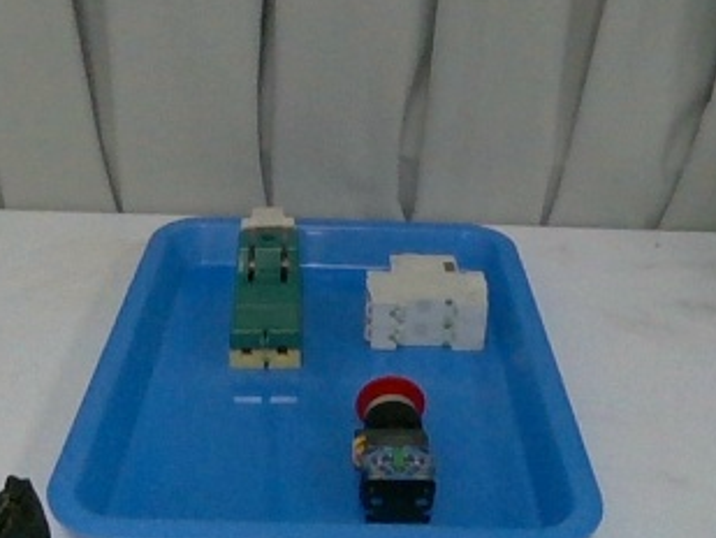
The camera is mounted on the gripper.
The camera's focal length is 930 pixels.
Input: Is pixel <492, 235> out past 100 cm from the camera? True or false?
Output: false
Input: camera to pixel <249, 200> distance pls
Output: 74.3 cm
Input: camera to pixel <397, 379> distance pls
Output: 50.6 cm
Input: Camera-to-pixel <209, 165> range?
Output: 72.6 cm
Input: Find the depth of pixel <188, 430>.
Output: 51.7 cm
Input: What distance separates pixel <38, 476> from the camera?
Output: 48.4 cm
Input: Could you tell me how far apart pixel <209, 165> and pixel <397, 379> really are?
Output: 29.5 cm
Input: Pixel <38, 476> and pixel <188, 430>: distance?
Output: 8.5 cm
